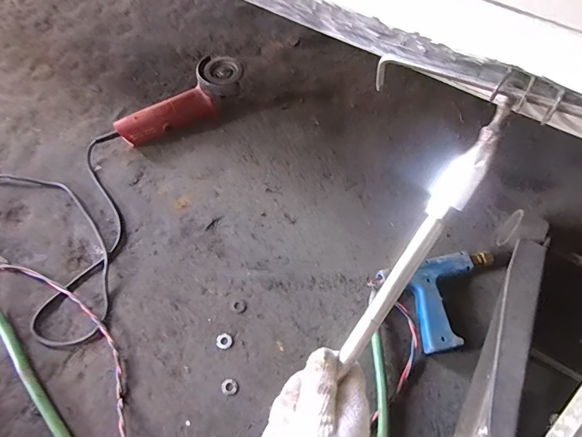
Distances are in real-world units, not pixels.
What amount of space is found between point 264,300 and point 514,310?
0.390 metres

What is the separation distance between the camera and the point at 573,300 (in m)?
0.686

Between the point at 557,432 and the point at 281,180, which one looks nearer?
the point at 557,432

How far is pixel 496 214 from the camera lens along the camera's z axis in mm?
762

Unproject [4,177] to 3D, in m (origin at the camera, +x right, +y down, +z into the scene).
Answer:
(-0.562, -0.081, 0.756)

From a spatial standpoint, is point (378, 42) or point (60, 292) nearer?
point (378, 42)

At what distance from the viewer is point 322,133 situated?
84.4 centimetres

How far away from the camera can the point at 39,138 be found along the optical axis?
809 millimetres

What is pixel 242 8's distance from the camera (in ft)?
3.365

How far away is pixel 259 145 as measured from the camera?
81.2 centimetres

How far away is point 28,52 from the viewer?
0.905 metres

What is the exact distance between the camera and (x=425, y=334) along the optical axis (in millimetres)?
633

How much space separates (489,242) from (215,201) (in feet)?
1.755

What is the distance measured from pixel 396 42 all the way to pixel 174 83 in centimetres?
70.8

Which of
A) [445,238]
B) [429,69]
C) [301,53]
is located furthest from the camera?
[301,53]

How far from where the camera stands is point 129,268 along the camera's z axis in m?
0.679

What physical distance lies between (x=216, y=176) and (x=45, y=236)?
32.9 cm

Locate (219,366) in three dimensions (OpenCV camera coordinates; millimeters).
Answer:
(-114, 235, 612)

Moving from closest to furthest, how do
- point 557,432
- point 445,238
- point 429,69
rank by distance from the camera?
point 429,69 → point 557,432 → point 445,238

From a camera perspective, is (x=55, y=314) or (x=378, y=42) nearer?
(x=378, y=42)

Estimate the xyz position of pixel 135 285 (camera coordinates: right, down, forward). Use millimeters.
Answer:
(-268, 115, 666)

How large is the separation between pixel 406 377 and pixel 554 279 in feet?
1.125

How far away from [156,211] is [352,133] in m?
0.441
